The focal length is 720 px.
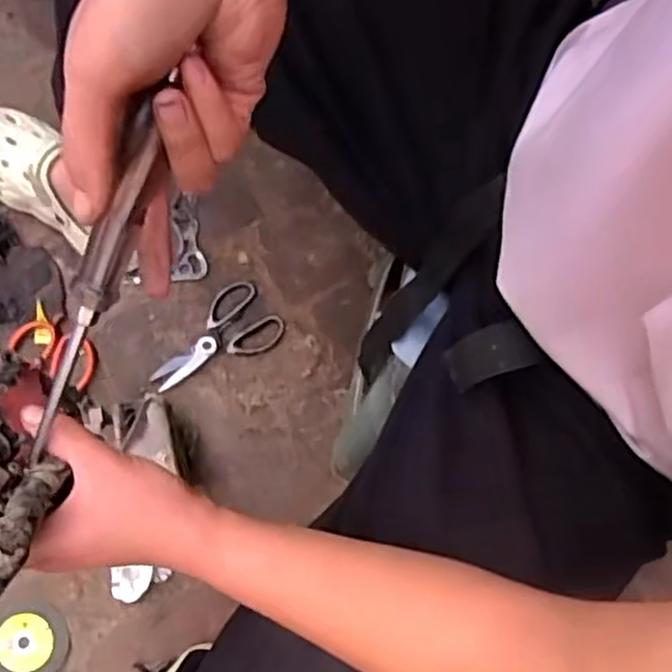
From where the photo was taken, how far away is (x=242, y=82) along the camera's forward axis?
309mm

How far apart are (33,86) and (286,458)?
585 mm

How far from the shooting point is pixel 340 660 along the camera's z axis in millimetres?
365

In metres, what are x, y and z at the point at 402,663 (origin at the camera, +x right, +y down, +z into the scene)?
(0.033, 0.167, 0.345)

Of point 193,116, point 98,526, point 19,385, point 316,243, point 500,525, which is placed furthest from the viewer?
point 316,243

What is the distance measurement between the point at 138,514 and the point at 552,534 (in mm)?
274

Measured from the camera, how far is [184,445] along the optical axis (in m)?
0.856

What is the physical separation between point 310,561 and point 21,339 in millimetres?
633

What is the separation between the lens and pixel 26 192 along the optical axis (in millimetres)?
887

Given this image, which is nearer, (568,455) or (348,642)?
(348,642)

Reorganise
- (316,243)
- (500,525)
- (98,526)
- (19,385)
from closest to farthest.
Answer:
(98,526) → (19,385) → (500,525) → (316,243)

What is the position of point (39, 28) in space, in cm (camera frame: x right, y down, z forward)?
(-39.2, -39.2, 99.7)

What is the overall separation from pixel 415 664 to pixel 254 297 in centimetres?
65.4

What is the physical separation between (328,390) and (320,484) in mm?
121

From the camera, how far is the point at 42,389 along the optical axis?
400 mm

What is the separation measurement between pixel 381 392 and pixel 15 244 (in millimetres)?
530

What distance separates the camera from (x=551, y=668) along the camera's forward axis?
317 mm

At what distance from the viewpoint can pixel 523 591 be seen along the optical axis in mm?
367

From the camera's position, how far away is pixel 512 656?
0.325m

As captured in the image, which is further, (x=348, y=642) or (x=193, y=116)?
(x=348, y=642)

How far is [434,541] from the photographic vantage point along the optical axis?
468 mm

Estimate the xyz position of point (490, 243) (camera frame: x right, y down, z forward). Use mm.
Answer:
(98, -54, 482)

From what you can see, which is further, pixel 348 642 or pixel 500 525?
pixel 500 525
